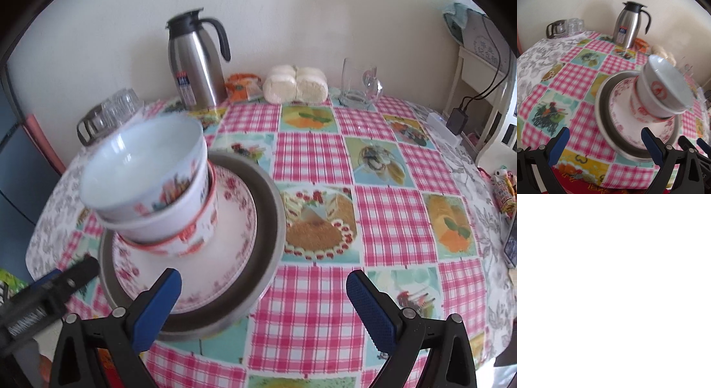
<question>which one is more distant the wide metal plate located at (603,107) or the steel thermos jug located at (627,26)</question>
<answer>The steel thermos jug.</answer>
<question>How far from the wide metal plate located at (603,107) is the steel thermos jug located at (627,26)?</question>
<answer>413 mm.</answer>
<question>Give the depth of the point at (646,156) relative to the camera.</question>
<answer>139 mm.</answer>
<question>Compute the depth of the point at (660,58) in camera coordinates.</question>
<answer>155 mm.</answer>
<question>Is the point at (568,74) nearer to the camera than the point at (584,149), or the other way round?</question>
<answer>The point at (584,149).</answer>
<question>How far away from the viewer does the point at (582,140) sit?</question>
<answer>179 mm.</answer>
